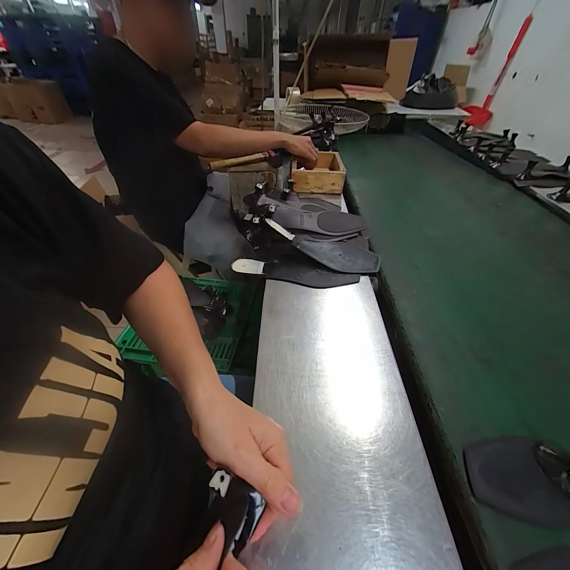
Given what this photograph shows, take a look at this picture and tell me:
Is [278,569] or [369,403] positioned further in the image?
[369,403]

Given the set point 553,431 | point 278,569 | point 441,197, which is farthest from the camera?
point 441,197

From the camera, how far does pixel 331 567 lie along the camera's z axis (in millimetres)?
219

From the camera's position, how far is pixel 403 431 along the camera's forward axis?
0.976 feet

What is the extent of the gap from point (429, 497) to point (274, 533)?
6.14 inches

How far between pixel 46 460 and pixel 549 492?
1.485 ft

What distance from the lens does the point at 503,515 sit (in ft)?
0.851

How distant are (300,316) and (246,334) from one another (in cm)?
28.1

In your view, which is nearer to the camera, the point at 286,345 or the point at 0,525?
the point at 0,525

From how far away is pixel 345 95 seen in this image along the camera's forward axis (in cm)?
135.8

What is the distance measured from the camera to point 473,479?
28.0cm

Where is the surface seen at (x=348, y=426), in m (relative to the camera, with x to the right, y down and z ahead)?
(0.074, 0.165, 0.297)

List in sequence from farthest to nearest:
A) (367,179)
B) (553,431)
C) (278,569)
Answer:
(367,179)
(553,431)
(278,569)

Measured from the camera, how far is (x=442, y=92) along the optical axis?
153.6cm

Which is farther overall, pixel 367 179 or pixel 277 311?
pixel 367 179

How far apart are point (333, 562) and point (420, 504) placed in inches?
3.89

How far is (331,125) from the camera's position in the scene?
3.173 feet

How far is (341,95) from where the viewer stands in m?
1.360

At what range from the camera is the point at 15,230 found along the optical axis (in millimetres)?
164

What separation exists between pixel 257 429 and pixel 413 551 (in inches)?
6.96

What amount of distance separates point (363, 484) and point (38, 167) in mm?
395

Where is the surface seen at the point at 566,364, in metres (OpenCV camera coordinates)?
(0.448, 0.127, 0.406)

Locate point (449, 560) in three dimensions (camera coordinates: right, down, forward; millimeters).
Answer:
(144, 241, 224)
